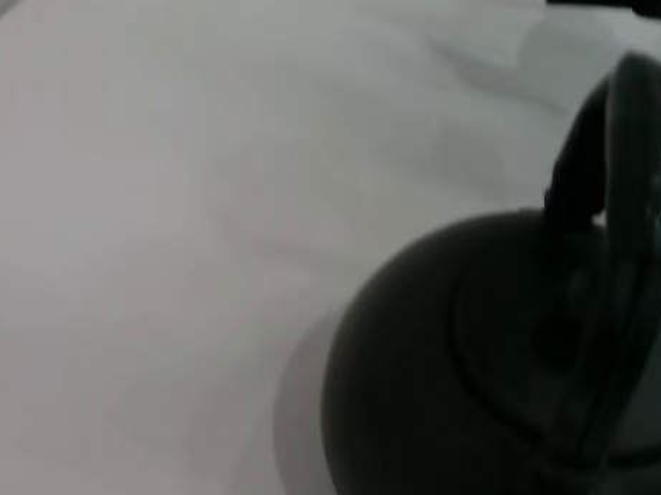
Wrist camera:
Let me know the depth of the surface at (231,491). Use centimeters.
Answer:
28.1 centimeters
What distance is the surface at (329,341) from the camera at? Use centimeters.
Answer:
31.6 centimeters
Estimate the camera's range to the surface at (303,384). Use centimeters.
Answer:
30.6 centimeters
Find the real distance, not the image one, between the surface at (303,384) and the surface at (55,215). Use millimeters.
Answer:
122 millimeters
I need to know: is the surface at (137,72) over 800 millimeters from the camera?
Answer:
no
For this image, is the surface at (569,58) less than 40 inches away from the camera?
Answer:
yes
